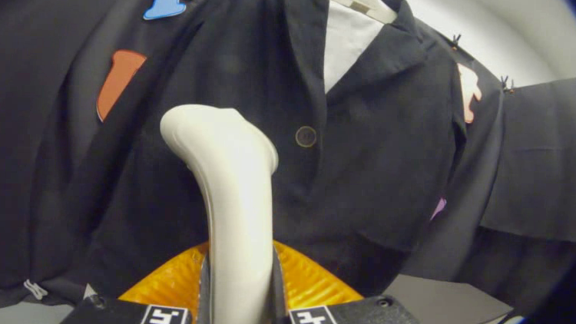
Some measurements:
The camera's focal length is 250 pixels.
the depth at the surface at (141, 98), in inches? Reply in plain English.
It's roughly 8.9 in from the lens.
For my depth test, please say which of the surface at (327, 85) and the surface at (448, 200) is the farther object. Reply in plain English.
The more distant is the surface at (448, 200).
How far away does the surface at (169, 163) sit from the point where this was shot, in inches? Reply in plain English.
Its depth is about 7.8 in.
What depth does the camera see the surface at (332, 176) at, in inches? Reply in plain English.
Its depth is about 9.3 in.
